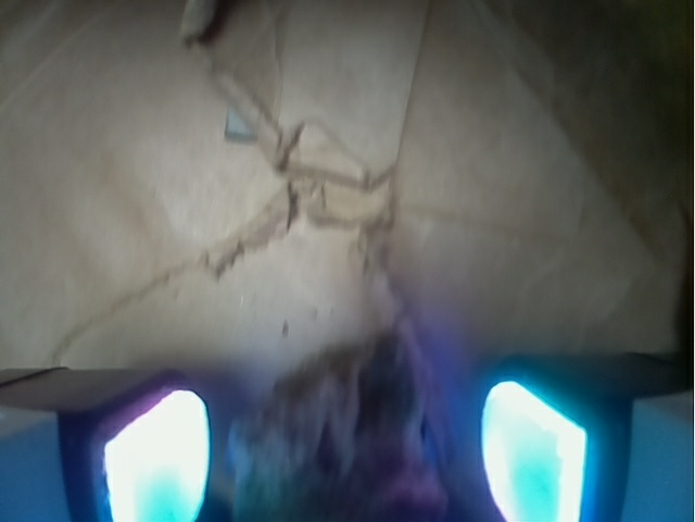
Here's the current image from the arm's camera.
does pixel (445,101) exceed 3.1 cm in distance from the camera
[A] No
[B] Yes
B
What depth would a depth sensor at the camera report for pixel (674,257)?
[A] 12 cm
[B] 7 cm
B
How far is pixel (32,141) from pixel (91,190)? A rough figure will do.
2 cm
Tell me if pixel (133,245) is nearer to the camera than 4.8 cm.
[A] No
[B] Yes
A
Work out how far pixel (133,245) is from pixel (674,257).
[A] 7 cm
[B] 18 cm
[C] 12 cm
C
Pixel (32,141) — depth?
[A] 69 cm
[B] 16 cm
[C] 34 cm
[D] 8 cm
D
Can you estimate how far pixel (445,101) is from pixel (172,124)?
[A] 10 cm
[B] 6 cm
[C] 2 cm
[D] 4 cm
B
